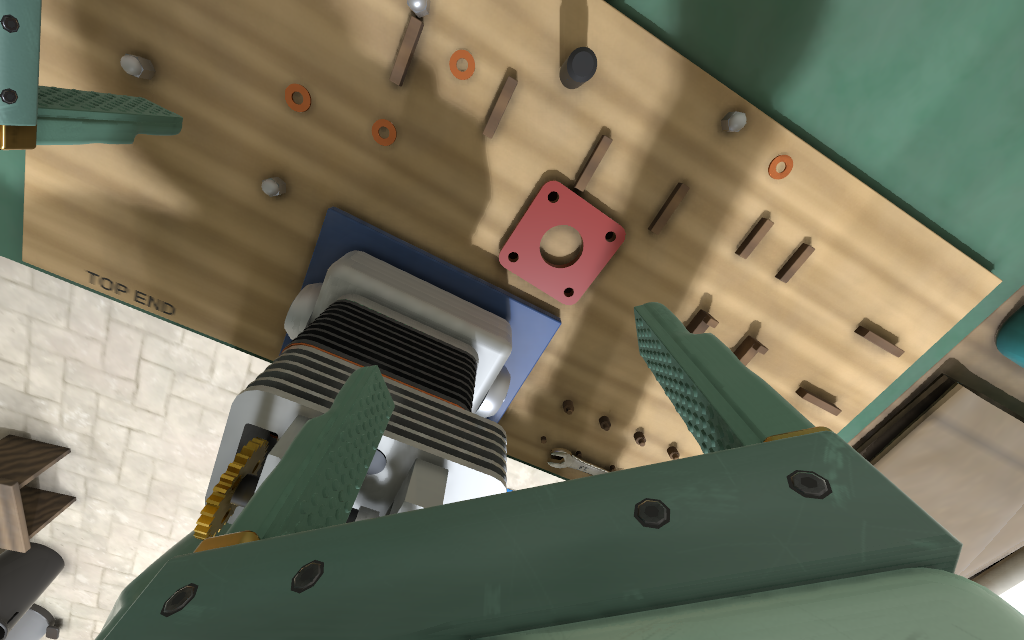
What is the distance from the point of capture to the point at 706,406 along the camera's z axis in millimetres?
93

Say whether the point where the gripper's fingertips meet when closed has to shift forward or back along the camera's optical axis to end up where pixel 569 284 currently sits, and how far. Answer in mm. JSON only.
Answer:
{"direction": "forward", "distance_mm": 205}

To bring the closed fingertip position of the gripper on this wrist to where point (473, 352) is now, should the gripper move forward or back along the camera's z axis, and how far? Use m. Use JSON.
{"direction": "forward", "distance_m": 0.159}

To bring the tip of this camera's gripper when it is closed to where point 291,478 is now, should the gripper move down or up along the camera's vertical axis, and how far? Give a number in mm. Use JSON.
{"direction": "down", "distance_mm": 25}

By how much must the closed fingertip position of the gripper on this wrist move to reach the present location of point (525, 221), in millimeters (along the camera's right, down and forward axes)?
(13, -97, 182)

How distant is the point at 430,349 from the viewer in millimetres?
281

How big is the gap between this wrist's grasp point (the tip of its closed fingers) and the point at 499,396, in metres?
0.20

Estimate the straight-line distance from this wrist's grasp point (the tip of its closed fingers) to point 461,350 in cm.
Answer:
15.4

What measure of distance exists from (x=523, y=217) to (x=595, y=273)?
81 mm

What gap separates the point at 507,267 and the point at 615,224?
0.323 ft

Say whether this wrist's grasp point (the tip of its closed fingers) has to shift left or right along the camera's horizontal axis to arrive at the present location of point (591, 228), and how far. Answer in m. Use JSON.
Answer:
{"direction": "right", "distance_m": 0.069}

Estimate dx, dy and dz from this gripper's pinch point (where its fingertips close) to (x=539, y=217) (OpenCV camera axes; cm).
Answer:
(2.4, -10.0, 18.1)

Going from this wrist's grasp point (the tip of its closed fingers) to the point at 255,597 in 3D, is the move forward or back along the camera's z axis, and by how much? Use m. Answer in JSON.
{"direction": "back", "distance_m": 0.095}

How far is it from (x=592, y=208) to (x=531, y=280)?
80 millimetres

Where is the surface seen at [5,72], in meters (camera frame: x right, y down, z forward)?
(-0.151, -0.074, 0.119)

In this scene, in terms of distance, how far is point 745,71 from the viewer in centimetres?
31.2

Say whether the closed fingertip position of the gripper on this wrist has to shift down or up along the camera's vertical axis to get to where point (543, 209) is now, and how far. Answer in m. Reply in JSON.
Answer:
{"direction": "up", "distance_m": 0.106}

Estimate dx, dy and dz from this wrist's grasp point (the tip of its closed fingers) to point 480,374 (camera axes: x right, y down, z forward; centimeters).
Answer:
(-2.4, 3.0, 17.5)

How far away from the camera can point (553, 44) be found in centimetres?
29.1

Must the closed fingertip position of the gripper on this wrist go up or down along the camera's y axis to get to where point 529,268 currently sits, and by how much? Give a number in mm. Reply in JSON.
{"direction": "up", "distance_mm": 60}
